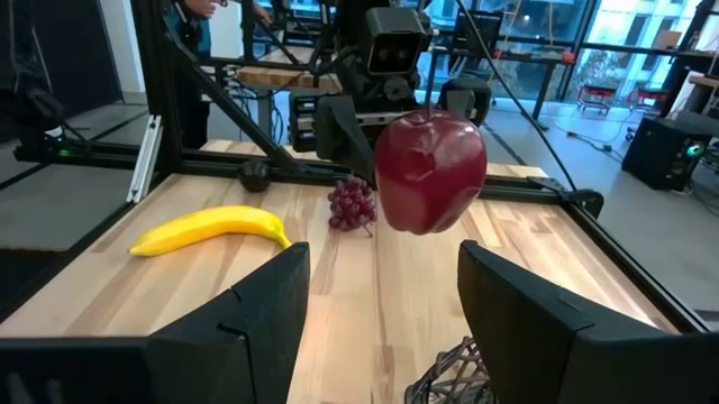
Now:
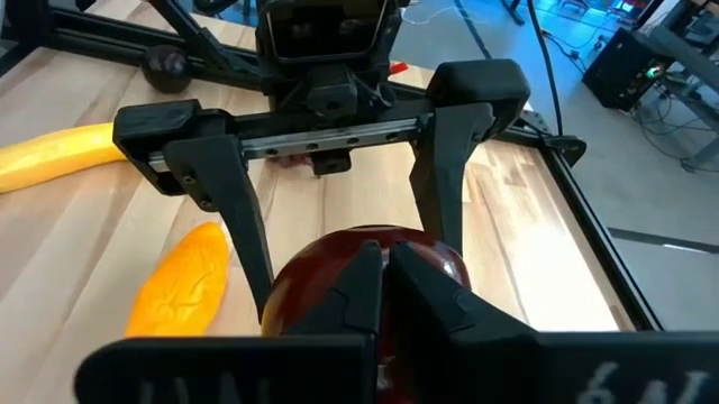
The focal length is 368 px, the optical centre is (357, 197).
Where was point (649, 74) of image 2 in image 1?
[690, 153]
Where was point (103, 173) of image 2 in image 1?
[216, 242]
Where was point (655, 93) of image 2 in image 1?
[707, 170]
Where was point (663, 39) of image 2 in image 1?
[692, 121]
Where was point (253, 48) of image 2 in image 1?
[313, 159]
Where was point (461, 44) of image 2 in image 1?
[492, 154]
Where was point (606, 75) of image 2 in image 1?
[644, 160]
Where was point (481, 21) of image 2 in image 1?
[507, 133]
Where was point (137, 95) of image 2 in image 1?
[235, 195]
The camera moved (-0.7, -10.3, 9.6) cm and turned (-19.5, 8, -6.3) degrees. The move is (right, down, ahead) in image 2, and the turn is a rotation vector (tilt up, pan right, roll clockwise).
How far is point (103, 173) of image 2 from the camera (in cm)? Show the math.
Match in image 1: (216, 242)
Lens distortion: small
With the camera's turn undone = (216, 242) rotated by (19.5, -8, 6.3) degrees = (151, 93)
Parallax in y = 93 - 173 = -80 px
Pixels from centre = 93 - 197 = -104 px
Depth = (focal length × move down - pixels from centre × move ahead) / parallax = (368 × (-10.3) - (-104) × 9.6) / (-80) = (-3790.4 - (-998.4)) / (-80) = -2792 / (-80) = 34.9 cm
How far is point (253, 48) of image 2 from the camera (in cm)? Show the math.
Match in image 1: (313, 159)
Lens distortion: small
With the camera's turn undone = (313, 159) rotated by (19.5, -8, 6.3) degrees = (264, 11)
Parallax in y = 11 - 48 = -37 px
Pixels from centre = 11 - 197 = -186 px
Depth = (focal length × move down - pixels from centre × move ahead) / parallax = (368 × (-10.3) - (-186) × 9.6) / (-37) = (-3790.4 - (-1785.6)) / (-37) = -2004.8 / (-37) = 54.2 cm
